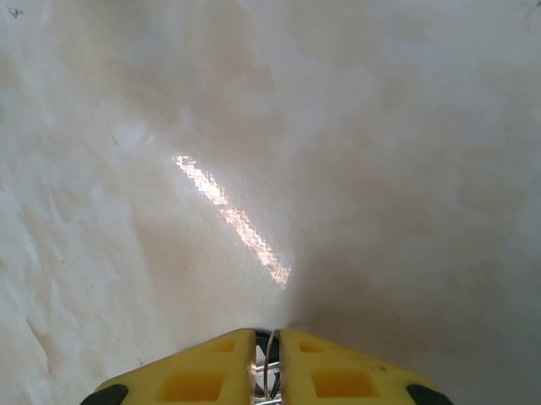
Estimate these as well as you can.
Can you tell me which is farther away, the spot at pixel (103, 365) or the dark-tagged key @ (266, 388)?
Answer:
spot at pixel (103, 365)
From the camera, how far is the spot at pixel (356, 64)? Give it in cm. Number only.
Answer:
8.8
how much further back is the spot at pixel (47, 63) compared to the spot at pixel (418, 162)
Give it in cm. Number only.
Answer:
4.5
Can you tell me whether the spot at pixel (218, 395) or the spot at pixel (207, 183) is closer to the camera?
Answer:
spot at pixel (218, 395)
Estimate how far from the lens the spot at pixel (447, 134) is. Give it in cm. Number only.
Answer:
8.2
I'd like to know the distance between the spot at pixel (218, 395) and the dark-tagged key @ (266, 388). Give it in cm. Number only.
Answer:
4.6
